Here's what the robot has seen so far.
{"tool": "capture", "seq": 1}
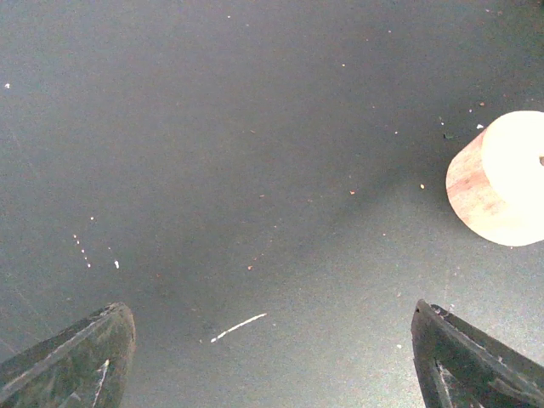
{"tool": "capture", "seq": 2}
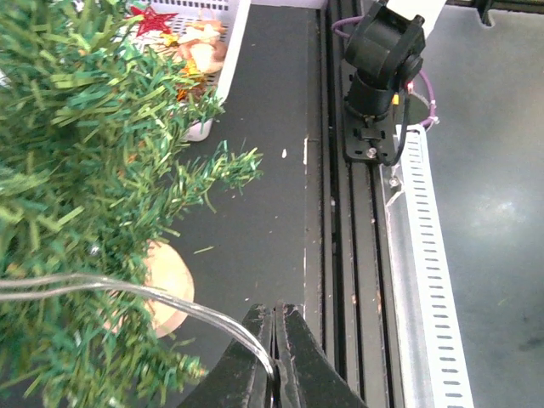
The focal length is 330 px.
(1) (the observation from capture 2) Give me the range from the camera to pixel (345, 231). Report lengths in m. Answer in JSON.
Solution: {"answer_m": 0.415}
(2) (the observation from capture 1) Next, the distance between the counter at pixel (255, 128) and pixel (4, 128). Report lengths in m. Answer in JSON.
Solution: {"answer_m": 0.218}
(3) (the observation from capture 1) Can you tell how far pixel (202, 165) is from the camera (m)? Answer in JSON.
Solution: {"answer_m": 0.280}
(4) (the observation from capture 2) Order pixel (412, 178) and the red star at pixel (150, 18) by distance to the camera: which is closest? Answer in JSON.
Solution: {"answer": "pixel (412, 178)"}
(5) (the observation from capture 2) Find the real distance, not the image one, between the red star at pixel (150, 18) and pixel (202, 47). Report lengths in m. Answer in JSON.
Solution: {"answer_m": 0.119}
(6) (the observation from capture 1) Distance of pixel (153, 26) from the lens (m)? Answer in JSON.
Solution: {"answer_m": 0.331}
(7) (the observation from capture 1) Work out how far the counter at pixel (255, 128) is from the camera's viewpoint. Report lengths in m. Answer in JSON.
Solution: {"answer_m": 0.294}
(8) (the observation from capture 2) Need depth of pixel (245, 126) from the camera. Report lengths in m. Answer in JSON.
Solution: {"answer_m": 0.481}
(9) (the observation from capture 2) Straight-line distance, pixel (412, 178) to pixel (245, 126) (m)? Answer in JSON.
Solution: {"answer_m": 0.245}
